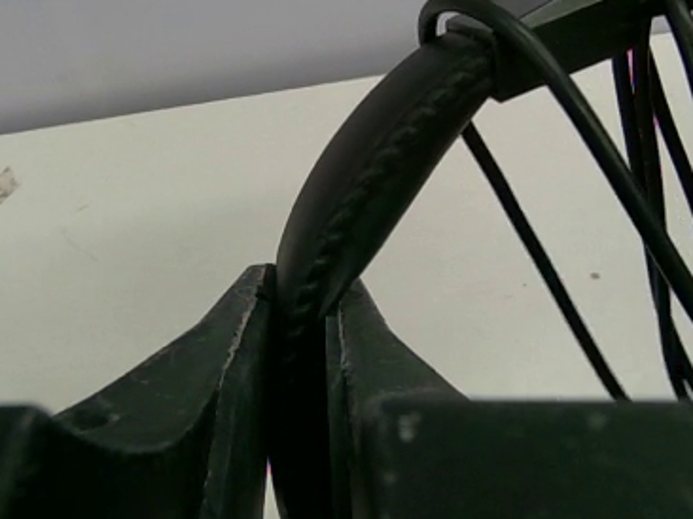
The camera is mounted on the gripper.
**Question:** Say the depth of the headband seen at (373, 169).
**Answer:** Approximately 112 millimeters.

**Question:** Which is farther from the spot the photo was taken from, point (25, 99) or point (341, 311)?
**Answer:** Point (25, 99), I'd say.

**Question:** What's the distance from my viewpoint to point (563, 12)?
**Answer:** Close to 111 millimeters.

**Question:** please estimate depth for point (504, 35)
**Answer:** 109 millimeters from the camera.

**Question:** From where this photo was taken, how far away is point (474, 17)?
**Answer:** Depth: 113 millimeters.

